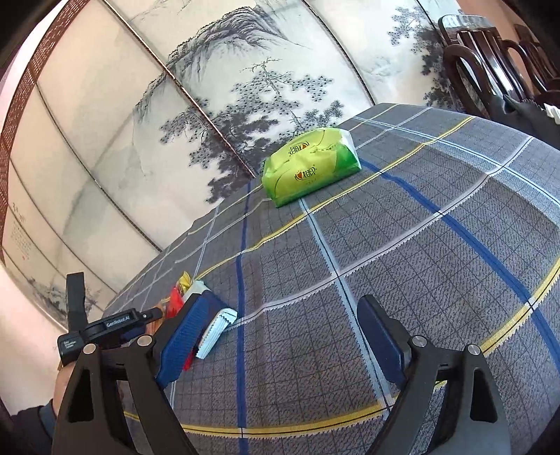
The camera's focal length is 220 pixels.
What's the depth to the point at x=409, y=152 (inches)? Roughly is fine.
About 9 in from the camera.
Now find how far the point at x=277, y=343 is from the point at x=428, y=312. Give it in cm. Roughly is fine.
Roughly 11 cm.
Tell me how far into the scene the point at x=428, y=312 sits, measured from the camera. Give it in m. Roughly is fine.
Its depth is about 0.10 m.
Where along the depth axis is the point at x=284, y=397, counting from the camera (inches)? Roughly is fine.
The point at x=284, y=397 sits about 5 in away.
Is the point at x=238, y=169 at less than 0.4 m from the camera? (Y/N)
N
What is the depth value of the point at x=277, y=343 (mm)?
154 mm from the camera.
